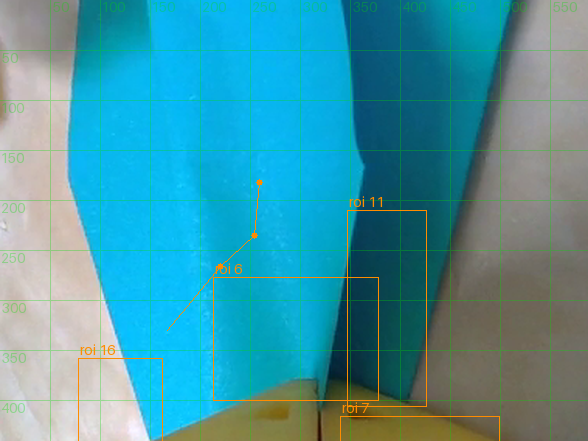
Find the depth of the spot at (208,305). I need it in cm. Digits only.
11
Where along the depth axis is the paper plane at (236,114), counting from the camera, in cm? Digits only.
9
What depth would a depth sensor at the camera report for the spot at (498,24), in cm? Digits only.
7
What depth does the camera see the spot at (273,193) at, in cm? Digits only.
9
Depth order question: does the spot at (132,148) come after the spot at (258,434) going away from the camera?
yes
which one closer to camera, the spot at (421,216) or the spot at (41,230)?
spot at (421,216)
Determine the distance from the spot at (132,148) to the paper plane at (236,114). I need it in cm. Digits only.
4
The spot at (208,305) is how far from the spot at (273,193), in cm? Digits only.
3
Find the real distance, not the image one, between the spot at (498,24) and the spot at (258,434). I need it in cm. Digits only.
6
